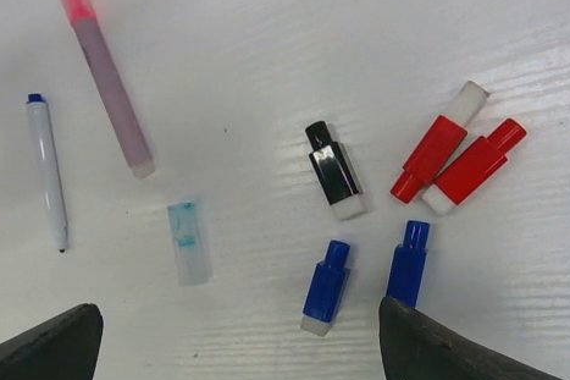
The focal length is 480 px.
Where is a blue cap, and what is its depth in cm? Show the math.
Position in the image: (408, 263)
Edge pixels: (394, 259), (423, 265)
Size in the image = √((423 − 394)² + (265 − 259)²) = 30 px
Real size ≈ 1.1 cm
Distance from the camera = focal length × real size ÷ size in the image = 480 × 1.1 ÷ 30 = 17.6 cm
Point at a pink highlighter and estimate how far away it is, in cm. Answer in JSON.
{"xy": [90, 49], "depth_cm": 23.3}
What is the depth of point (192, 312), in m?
0.239
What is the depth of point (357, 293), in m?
0.206
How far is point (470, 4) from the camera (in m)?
0.175
